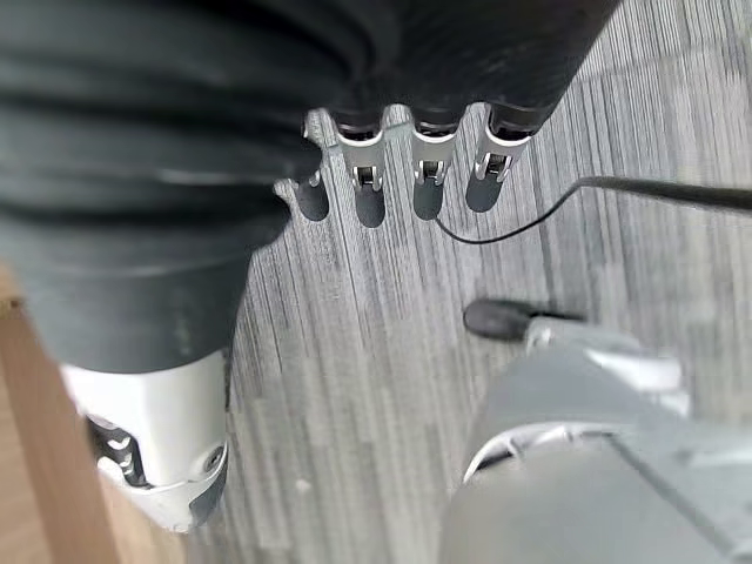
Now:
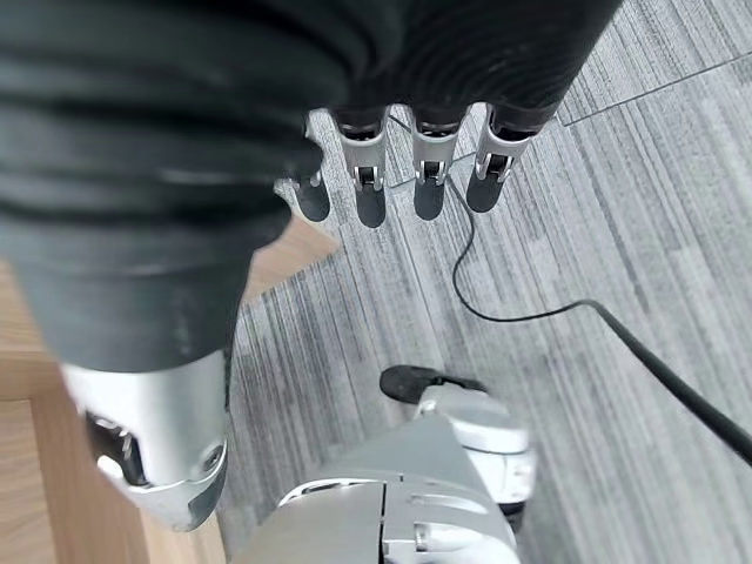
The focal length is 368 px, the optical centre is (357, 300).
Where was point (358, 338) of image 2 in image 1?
[288, 302]
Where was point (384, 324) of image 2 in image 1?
[313, 293]
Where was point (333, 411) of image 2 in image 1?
[260, 365]
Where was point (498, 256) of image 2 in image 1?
[429, 241]
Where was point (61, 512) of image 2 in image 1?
[24, 418]
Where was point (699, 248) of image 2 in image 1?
[627, 264]
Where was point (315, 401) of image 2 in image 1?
[245, 353]
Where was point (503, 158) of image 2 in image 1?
on the gripper
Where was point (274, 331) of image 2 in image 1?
hidden
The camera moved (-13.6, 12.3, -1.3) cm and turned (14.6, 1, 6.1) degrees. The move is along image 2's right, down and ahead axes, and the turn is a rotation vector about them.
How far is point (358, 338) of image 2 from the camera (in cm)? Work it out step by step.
Match in image 1: (288, 302)
Lens distortion: small
Without the rotation = (288, 302) rotated by (-14.6, -1, -6.1) degrees = (284, 406)
Disparity in x = 284 - 358 = -74 px
Pixels from centre = 284 - 357 = -73 px
Depth = (focal length * move right - pixels from centre * move ahead) / disparity = (368 * (-13.6) - (-73) * (-1.3)) / (-74) = (-5004.8 - 94.9) / (-74) = -5099.7 / (-74) = 68.9 cm
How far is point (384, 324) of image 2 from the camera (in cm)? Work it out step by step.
Match in image 1: (313, 293)
Lens distortion: small
Without the rotation = (313, 293) rotated by (-14.6, -1, -6.1) degrees = (310, 394)
Disparity in x = 310 - 384 = -74 px
Pixels from centre = 310 - 357 = -47 px
Depth = (focal length * move right - pixels from centre * move ahead) / disparity = (368 * (-13.6) - (-47) * (-1.3)) / (-74) = (-5004.8 - 61.1) / (-74) = -5065.9 / (-74) = 68.5 cm
